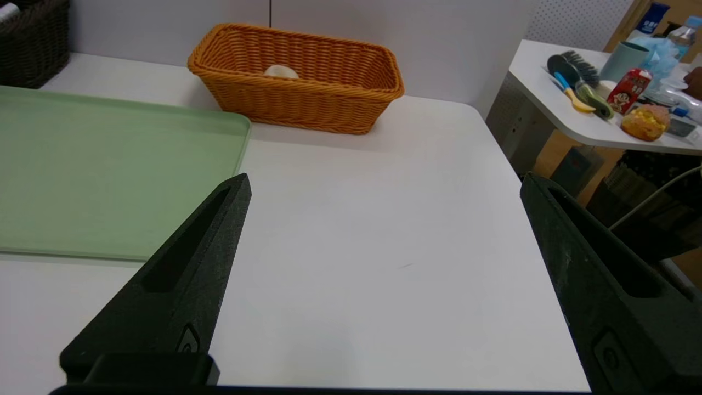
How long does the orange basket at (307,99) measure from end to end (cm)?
27.9 cm
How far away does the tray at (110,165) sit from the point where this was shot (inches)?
16.0 in
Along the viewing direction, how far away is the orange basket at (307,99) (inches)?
19.0 in
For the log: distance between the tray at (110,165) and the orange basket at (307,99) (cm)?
25.0 cm
